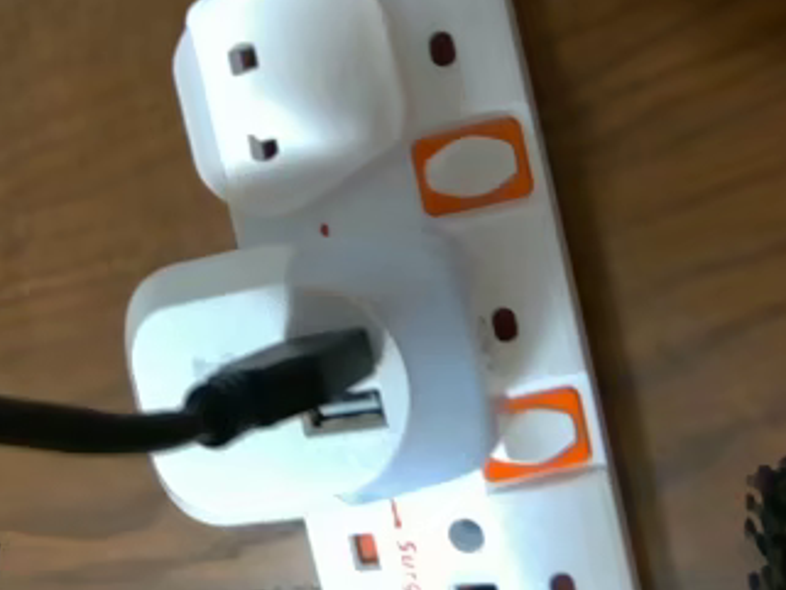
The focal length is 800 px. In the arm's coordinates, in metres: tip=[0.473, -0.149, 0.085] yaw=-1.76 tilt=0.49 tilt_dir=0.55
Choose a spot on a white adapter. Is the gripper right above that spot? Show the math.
White adapter: pixel (378, 446)
Where the gripper would land: (409, 464)
Error right in the picture ≈ -0.005 m
Error up in the picture ≈ 0.003 m
Picture right, in the arm's axes = (cos(yaw), sin(yaw)) = (cos(-1.76), sin(-1.76)) = (-0.188, -0.982)
Picture up, in the arm's axes = (-sin(yaw), cos(yaw)) = (0.982, -0.188)
Move = error right * picture right + error up * picture up = -0.005 * (-0.188, -0.982) + 0.003 * (0.982, -0.188) = (0.004, 0.004) m
Target = tip + move = (0.473, -0.149) + (0.004, 0.004) = (0.477, -0.145) m
Distance to move = sqrt(0.004^2 + 0.004^2) = 0.006 m
Lined up (within 0.02 m)? 0.006 < 0.02, so yes
